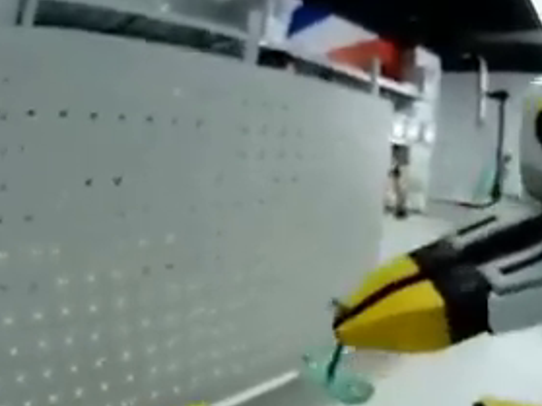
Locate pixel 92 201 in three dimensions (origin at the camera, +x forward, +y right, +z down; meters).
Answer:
(0.310, -0.144, -0.002)

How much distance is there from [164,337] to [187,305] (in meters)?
0.038

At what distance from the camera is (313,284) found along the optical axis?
506 mm

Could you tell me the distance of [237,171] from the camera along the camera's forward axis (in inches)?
15.97

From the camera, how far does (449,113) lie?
4.585 metres

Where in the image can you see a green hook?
[337, 375]

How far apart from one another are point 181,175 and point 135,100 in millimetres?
80

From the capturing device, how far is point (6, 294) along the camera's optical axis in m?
0.267

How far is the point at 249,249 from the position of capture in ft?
1.408

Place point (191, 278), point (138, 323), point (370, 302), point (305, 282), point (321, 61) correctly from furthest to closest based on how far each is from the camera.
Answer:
point (321, 61) > point (305, 282) > point (191, 278) > point (138, 323) > point (370, 302)

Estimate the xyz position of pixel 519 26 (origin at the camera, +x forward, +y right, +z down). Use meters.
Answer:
(3.774, 2.735, -2.071)

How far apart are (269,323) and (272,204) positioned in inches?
5.41

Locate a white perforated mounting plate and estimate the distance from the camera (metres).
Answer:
(80, 265), 0.310 metres

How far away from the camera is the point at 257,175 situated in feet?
1.389

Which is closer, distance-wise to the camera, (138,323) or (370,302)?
(370,302)

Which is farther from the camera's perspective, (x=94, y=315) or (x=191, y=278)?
(x=191, y=278)

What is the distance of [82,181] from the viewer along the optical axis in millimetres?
303

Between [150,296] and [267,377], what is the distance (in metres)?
0.199

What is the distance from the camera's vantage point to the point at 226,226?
405mm
